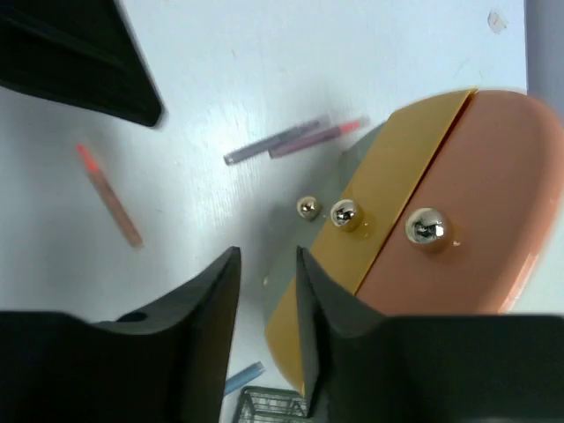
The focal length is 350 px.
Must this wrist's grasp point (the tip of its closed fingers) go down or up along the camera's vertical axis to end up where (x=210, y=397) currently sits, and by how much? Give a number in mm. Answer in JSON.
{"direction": "down", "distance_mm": 31}

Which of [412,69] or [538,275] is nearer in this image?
[538,275]

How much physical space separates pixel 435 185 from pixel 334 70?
225 millimetres

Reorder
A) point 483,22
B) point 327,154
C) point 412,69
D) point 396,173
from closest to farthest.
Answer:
1. point 396,173
2. point 327,154
3. point 412,69
4. point 483,22

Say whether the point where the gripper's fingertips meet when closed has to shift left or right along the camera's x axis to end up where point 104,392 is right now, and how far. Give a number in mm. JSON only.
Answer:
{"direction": "left", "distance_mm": 17}

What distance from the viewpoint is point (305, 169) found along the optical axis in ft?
1.22

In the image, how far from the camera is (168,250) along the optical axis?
0.34 m

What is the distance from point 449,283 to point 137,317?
0.14m

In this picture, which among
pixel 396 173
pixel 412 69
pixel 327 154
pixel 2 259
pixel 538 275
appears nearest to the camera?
pixel 538 275

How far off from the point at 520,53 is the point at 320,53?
0.960ft

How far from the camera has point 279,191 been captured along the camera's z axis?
36.4cm

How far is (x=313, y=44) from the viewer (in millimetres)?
363

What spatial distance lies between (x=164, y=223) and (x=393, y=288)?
229 millimetres

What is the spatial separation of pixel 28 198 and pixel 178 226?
128 mm

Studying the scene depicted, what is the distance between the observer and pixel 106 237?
0.32 m

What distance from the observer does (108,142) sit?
1.020ft

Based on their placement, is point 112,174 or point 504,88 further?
point 504,88

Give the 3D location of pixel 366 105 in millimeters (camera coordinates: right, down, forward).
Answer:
(95, -126, 388)

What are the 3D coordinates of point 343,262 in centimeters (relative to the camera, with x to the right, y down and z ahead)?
(4.1, 3.1, 23.3)

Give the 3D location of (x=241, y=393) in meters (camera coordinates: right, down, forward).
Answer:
(-0.044, 0.190, 0.368)

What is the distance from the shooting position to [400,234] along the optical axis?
202mm

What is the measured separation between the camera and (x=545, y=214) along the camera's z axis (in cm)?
14.2

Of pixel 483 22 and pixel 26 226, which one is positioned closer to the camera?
pixel 26 226

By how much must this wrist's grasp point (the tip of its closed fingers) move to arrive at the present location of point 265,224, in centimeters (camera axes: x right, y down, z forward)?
(-1.1, -0.9, 21.3)

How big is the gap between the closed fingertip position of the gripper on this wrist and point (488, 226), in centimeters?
10.1

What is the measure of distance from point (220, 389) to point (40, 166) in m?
0.28

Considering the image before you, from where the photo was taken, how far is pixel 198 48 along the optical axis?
328mm
